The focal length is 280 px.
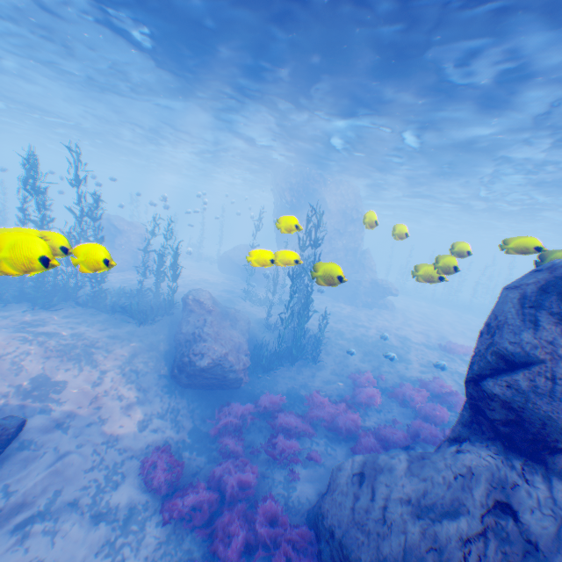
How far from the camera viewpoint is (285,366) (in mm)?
15812

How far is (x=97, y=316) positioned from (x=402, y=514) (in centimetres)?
1514

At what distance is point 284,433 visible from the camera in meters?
10.8

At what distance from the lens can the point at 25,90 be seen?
20.9 m

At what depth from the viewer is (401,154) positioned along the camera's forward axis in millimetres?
19516

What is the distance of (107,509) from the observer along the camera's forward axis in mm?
7383

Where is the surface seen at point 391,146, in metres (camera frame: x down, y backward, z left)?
(-8.84, -18.44, -7.23)

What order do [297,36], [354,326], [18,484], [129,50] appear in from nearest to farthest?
[18,484] < [297,36] < [129,50] < [354,326]

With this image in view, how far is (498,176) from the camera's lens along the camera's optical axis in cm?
2027

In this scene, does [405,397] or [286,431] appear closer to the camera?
[286,431]

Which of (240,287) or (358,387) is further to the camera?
(240,287)

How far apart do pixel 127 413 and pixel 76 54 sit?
17373 mm

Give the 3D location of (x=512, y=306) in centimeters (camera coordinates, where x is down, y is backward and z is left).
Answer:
(51, -554, -456)

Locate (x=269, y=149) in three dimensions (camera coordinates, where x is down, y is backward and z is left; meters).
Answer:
(-11.45, -24.52, 1.03)

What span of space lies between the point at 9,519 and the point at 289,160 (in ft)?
89.8

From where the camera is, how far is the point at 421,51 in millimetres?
9523

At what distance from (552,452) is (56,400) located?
41.7 ft

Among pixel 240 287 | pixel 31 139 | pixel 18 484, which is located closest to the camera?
pixel 18 484

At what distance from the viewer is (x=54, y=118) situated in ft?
90.6

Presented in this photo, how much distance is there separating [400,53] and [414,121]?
548cm

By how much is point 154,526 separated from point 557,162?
982 inches

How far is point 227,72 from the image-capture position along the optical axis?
43.2ft

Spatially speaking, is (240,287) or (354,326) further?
(240,287)
